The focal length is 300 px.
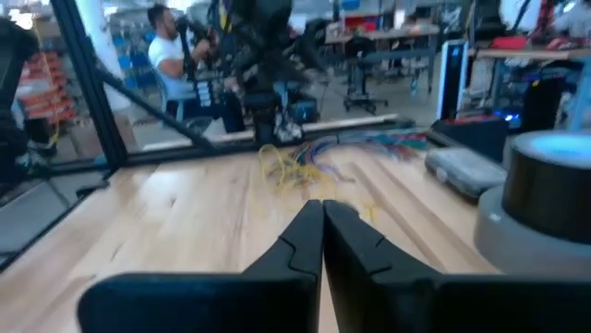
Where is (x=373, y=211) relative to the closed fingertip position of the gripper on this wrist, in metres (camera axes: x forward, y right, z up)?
(0.327, 0.105, -0.050)

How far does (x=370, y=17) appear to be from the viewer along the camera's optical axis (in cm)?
433.4

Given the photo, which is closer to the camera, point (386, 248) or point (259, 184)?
point (386, 248)

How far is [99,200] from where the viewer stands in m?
0.561

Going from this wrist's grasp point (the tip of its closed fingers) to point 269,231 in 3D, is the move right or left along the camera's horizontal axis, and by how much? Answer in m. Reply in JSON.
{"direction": "left", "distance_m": 0.045}

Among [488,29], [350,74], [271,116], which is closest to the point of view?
[271,116]

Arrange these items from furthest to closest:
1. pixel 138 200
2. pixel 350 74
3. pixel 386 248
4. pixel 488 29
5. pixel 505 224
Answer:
pixel 350 74 → pixel 488 29 → pixel 138 200 → pixel 505 224 → pixel 386 248

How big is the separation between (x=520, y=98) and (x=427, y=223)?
129.54 inches

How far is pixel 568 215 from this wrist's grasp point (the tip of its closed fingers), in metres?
0.274

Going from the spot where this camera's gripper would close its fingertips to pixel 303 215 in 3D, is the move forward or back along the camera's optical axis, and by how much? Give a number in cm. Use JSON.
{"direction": "back", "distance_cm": 2.0}

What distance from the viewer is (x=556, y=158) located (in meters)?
0.256

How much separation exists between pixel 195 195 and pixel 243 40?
0.924ft

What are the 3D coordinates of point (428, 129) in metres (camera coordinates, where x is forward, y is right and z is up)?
(0.694, 0.314, 0.083)

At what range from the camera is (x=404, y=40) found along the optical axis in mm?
4301

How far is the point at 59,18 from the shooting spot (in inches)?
22.50

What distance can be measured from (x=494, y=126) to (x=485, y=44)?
1.820 metres

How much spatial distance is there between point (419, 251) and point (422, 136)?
387mm

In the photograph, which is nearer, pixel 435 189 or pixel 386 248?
pixel 386 248

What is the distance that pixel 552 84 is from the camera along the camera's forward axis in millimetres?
2630

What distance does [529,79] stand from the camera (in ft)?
9.077

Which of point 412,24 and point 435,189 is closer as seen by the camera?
point 435,189

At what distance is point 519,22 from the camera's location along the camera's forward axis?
311.7cm

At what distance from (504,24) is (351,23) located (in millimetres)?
1901

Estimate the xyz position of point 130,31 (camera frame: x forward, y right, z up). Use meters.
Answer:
(3.457, -1.910, 1.545)

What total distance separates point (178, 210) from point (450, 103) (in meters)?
2.406

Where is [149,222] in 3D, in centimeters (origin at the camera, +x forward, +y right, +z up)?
(46.8, -22.9, -9.1)

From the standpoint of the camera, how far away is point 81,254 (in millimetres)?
407
